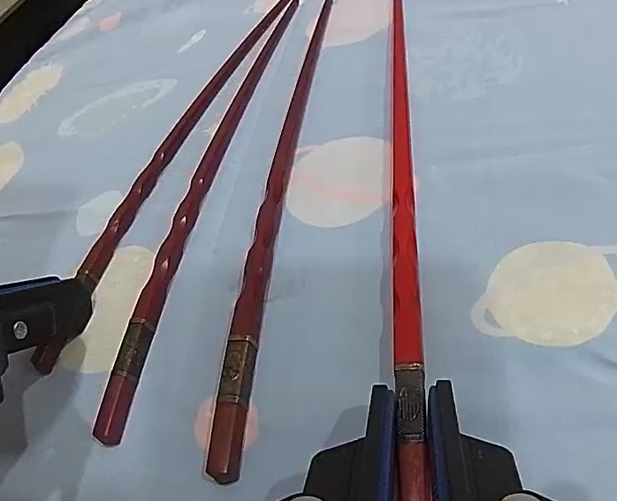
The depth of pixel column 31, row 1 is 42 cm.
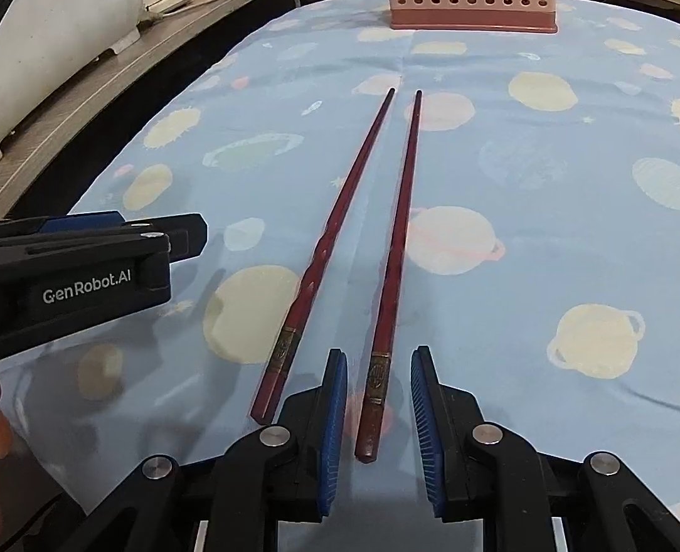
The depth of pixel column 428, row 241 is 17 cm.
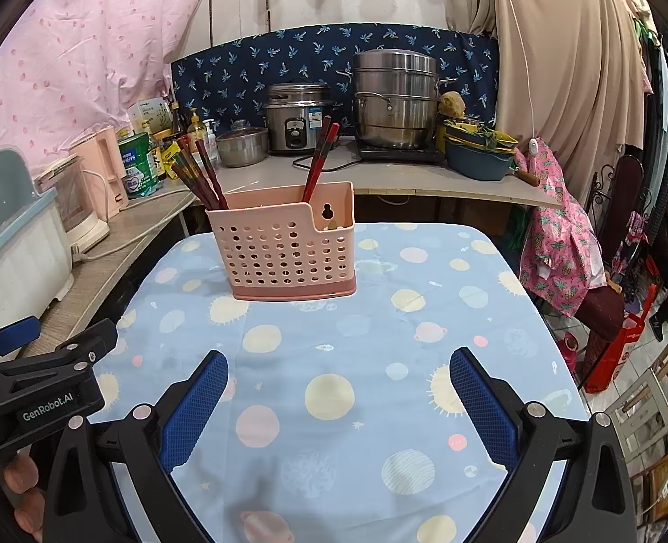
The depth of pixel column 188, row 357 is 31 cm.
